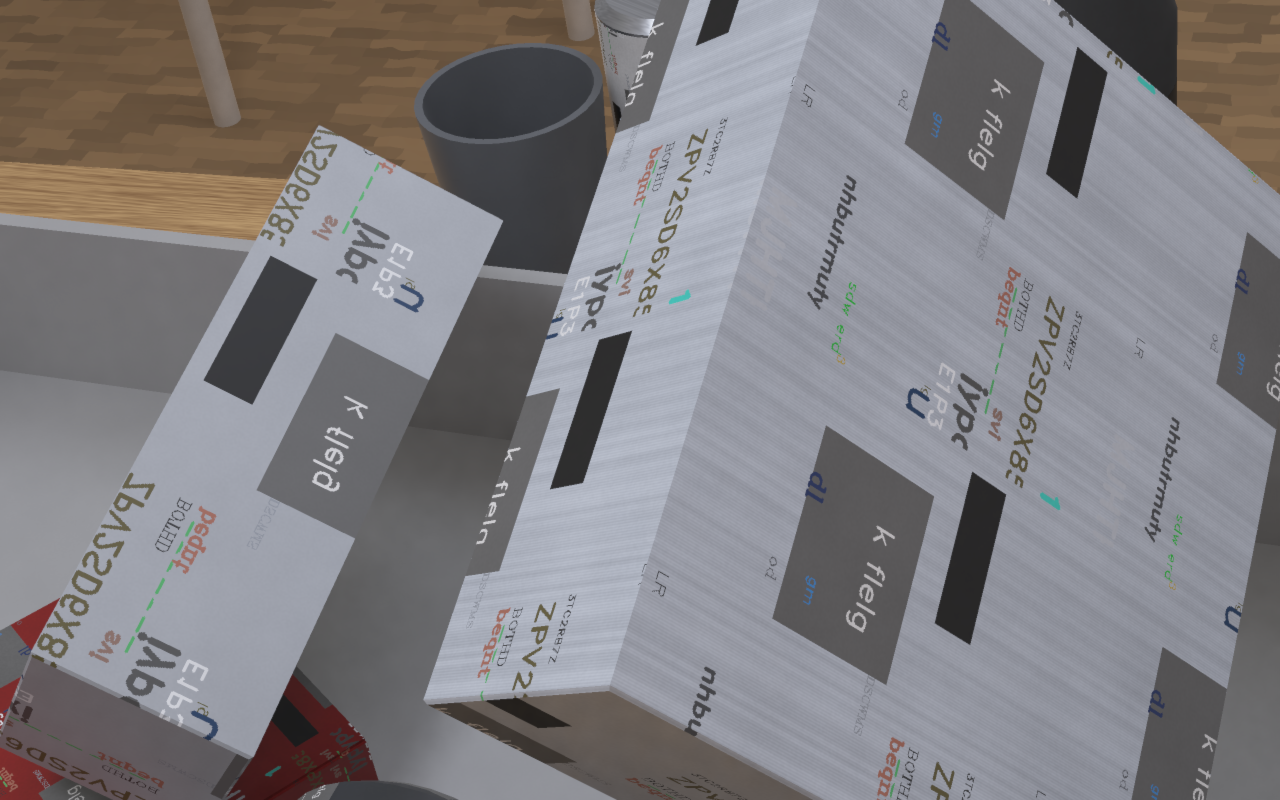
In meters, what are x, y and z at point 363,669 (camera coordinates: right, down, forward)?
(-0.088, 0.086, 0.726)

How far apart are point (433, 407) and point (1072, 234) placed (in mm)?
339

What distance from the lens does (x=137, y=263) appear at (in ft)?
2.68

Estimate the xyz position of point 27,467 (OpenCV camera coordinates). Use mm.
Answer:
(-225, 25, 833)

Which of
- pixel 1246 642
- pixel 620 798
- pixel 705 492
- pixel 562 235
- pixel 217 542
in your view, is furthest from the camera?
pixel 562 235

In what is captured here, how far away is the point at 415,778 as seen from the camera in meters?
0.69

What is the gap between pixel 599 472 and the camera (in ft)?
1.50

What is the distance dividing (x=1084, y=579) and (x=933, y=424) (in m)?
0.06

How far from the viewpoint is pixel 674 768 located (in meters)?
0.46

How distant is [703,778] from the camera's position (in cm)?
45.7

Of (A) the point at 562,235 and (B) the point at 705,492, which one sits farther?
(A) the point at 562,235

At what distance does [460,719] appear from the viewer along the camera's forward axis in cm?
47.0

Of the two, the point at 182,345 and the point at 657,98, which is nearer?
the point at 657,98

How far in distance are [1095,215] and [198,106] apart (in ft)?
6.42

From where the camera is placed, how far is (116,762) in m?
0.62

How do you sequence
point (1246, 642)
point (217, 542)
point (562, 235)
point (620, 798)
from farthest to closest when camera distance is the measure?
point (562, 235), point (1246, 642), point (217, 542), point (620, 798)

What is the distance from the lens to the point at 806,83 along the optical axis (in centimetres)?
47.5

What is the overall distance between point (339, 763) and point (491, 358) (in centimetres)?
17.4

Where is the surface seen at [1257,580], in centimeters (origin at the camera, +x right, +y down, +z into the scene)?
(19.1, 5.6, 70.3)

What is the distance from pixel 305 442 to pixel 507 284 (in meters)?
0.14

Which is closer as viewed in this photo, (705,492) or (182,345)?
(705,492)

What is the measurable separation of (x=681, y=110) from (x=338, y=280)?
0.621ft

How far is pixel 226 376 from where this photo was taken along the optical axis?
2.085 ft
